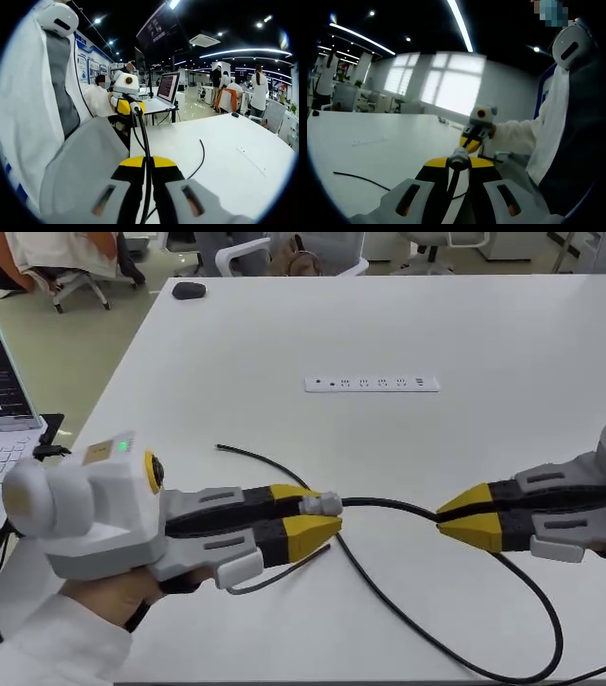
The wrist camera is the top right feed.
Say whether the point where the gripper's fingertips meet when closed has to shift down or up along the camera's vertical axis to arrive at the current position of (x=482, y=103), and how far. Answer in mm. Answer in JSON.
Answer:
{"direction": "up", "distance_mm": 270}

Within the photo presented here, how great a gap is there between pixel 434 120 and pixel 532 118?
2.315 m

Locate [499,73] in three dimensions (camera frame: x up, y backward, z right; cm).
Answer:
(102.7, -227.7, 110.0)

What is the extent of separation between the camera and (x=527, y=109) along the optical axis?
2049 millimetres

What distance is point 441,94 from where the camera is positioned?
273.8 centimetres

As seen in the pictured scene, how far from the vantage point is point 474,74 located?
248.9 cm

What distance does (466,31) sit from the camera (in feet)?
4.785

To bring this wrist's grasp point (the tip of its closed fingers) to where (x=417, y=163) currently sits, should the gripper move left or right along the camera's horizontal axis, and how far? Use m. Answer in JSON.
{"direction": "left", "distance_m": 0.210}

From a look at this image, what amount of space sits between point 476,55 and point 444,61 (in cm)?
98.3

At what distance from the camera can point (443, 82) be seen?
2719 mm

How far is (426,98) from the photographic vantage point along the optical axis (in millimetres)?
2865

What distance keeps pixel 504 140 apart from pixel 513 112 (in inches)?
86.46

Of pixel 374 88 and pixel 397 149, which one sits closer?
pixel 397 149

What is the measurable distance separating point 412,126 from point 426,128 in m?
0.186

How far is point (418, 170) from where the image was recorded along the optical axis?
387 millimetres

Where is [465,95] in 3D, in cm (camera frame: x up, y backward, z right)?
(44.0, -254.9, 20.9)

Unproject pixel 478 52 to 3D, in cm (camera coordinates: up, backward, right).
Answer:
(173.5, -242.4, 60.7)

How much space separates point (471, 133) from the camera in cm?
29.0

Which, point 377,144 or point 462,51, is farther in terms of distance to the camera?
point 462,51

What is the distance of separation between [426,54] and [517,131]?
3.553m

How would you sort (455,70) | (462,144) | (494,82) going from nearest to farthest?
(462,144)
(494,82)
(455,70)

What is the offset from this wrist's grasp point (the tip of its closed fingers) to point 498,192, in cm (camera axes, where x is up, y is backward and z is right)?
(0.7, 7.2, 2.2)

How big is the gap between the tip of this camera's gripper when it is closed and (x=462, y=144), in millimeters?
129

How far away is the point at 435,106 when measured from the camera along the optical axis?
9.114 ft

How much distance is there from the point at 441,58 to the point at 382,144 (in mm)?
2964

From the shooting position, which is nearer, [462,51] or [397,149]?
[397,149]

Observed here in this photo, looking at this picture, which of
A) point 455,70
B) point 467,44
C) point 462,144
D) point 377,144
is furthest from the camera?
point 455,70
